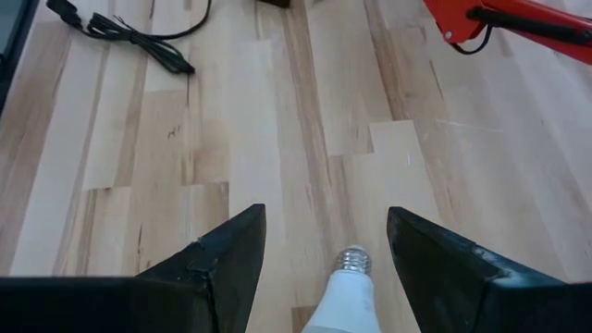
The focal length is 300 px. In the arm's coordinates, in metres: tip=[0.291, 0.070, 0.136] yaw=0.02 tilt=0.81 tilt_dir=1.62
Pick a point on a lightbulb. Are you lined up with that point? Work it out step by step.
Lightbulb: pixel (341, 295)
Going straight down, the gripper lands at: (319, 272)
Offset right in the picture ≈ 0.014 m
Offset up in the picture ≈ -0.019 m
Picture right, in the arm's axes = (cos(yaw), sin(yaw)) = (cos(0.02), sin(0.02)) = (1.000, 0.020)
Picture up, in the arm's axes = (-sin(yaw), cos(yaw)) = (-0.020, 1.000)
Move = offset right · picture right + offset up · picture up = 0.014 · (1.000, 0.020) + (-0.019) · (-0.020, 1.000) = (0.014, -0.019) m
Target = tip + move = (0.291, 0.070) + (0.014, -0.019) = (0.305, 0.051) m
Length of the move = √(0.014² + (-0.019)²) = 0.024 m
Lined up (within 0.02 m)? 0.024 ≥ 0.02, so no
